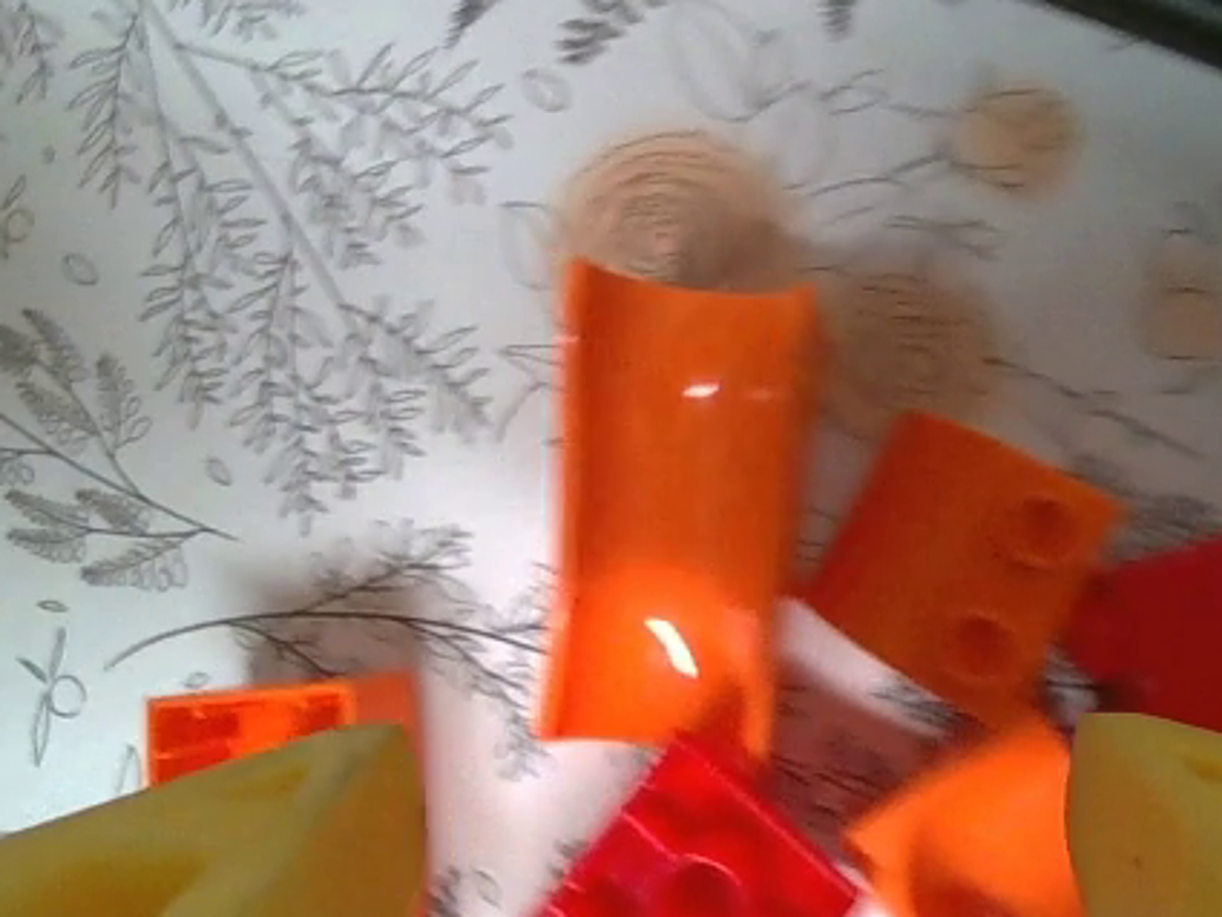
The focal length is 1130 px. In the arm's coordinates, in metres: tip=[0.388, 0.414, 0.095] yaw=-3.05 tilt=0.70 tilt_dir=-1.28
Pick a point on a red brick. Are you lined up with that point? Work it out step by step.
Red brick: at (668, 909)
Going straight down, the gripper lands at: (826, 705)
Error right in the picture ≈ -0.019 m
Error up in the picture ≈ -0.023 m
Picture right, in the arm's axes = (cos(yaw), sin(yaw)) = (cos(-3.05), sin(-3.05)) = (-0.996, -0.091)
Picture up, in the arm's axes = (-sin(yaw), cos(yaw)) = (0.091, -0.996)
Move = error right * picture right + error up * picture up = -0.019 * (-0.996, -0.091) + (-0.023) * (0.091, -0.996) = (0.017, 0.025) m
New position = tip + move = (0.388, 0.414) + (0.017, 0.025) = (0.405, 0.439) m
Length of the move = sqrt(0.017^2 + 0.025^2) = 0.030 m
Lined up (within 0.02 m)? 0.030 >= 0.02, so no
